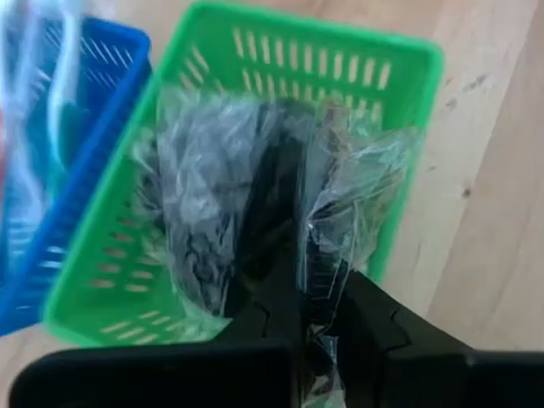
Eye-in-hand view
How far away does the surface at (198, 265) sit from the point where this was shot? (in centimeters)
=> Around 12.1 cm
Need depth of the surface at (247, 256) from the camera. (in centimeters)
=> Around 11.6 cm
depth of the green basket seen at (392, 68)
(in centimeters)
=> Around 14.7 cm
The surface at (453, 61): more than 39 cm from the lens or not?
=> Nope
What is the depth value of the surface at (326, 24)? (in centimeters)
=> Around 14.5 cm
